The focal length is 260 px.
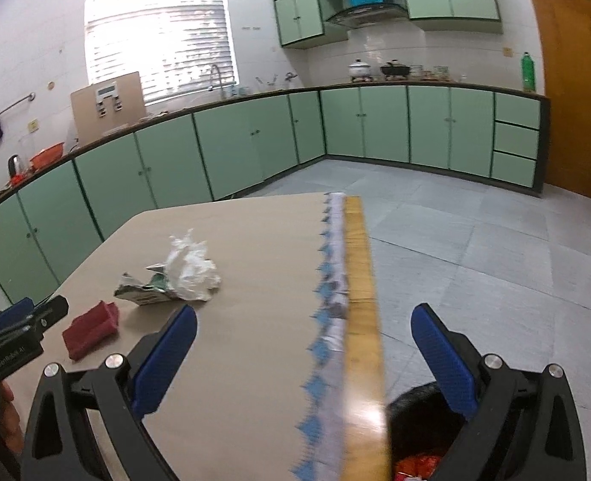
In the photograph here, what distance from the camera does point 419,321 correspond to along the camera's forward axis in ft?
0.325

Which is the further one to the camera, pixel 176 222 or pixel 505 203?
pixel 505 203

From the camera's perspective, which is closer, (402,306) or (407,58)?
(402,306)

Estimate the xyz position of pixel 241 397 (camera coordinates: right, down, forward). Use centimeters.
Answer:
(-4.5, 12.6, 18.1)

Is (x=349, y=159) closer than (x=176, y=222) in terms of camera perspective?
No

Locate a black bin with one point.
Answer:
(415, 421)

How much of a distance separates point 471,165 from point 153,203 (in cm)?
232.2

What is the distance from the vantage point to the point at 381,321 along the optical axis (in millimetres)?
822

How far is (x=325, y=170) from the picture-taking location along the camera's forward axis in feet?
7.562

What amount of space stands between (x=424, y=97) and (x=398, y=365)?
6.204 feet

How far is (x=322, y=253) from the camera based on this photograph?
1.083 feet

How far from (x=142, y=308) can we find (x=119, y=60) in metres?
2.227

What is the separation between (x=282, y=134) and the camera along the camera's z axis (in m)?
2.141

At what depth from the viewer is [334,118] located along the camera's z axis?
2.327 metres

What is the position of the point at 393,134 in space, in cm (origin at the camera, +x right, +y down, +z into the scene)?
(83.2, -90.4, 198.6)

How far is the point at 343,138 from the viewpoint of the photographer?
2.384m

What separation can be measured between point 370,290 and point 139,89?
195.6cm

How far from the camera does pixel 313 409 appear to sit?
6.43 inches
